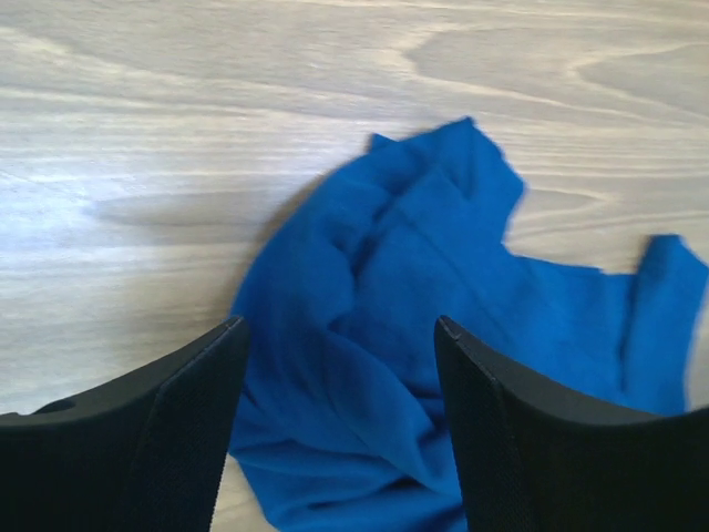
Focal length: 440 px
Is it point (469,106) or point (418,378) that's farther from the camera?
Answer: point (469,106)
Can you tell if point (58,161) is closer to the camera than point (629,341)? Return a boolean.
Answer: true
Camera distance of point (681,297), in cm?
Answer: approximately 27.1cm
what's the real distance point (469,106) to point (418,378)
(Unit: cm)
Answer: approximately 13.8cm
